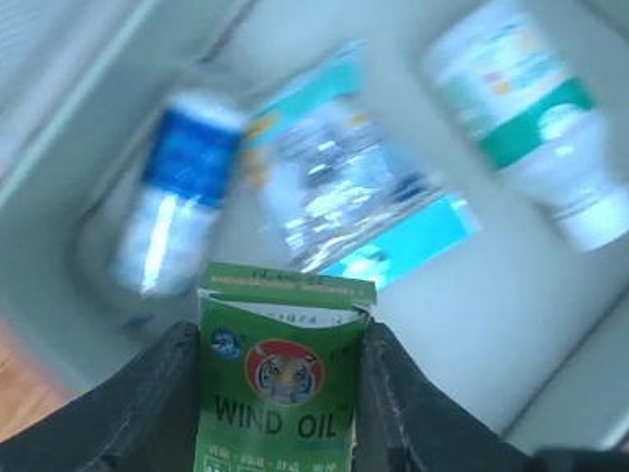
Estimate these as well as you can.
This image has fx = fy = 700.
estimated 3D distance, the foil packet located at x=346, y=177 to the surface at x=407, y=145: 3.4 cm
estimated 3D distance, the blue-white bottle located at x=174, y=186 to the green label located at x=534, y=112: 13.8 cm
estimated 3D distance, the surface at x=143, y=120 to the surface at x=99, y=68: 6.5 cm
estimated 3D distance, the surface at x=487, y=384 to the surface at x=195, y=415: 20.3 cm
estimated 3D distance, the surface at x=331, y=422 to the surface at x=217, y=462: 2.3 cm
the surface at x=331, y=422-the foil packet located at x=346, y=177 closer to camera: The surface at x=331, y=422
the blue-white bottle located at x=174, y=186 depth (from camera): 27.4 cm
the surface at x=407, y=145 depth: 30.5 cm
